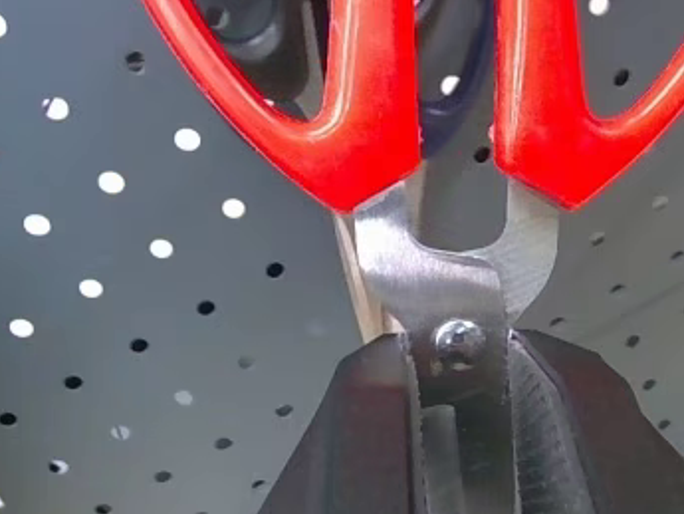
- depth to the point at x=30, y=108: 0.196 m
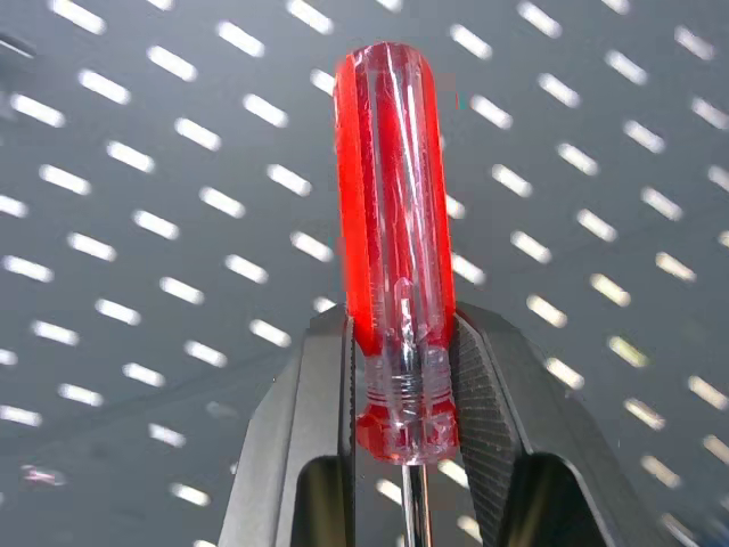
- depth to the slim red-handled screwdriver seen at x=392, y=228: 0.091 m
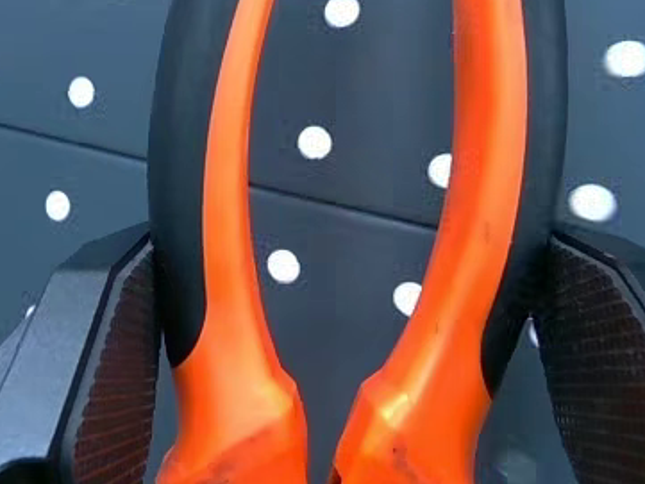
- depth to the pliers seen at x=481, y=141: 0.083 m
